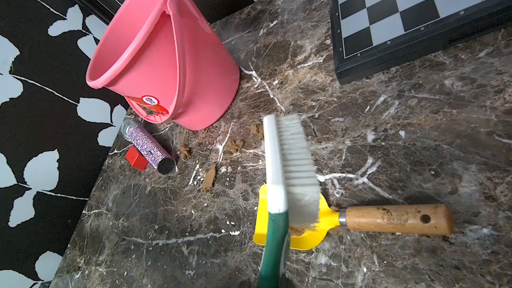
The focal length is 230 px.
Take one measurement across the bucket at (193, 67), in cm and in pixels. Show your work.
True size ≈ 24.7 cm
Opposite edges: (116, 14), (237, 89)
Size in pixels = √((237 − 116)² + (89 − 14)²) = 142 px
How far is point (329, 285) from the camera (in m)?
0.229
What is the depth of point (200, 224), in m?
0.358
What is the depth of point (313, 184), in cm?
11.8
